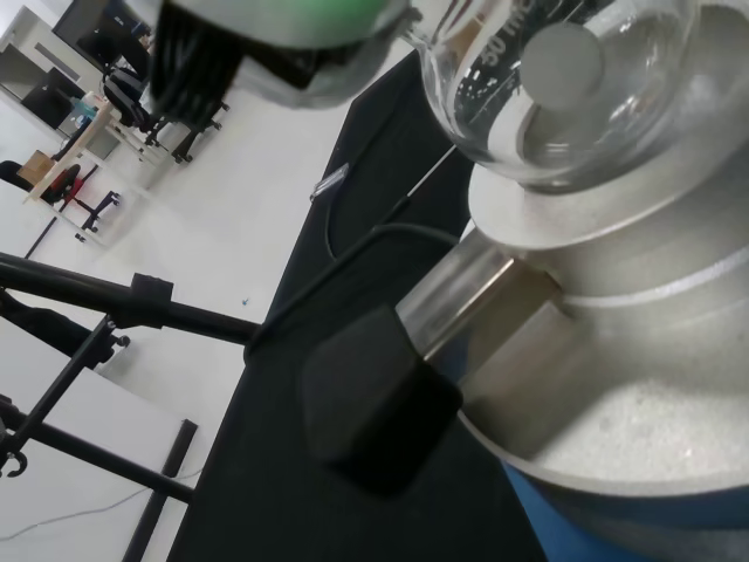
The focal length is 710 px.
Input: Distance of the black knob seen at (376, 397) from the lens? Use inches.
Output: 6 inches
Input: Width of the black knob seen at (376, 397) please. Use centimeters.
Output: 3 centimeters
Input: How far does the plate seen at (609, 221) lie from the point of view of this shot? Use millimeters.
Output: 122 millimeters
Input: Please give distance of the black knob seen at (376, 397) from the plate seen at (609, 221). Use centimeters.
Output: 6 centimeters
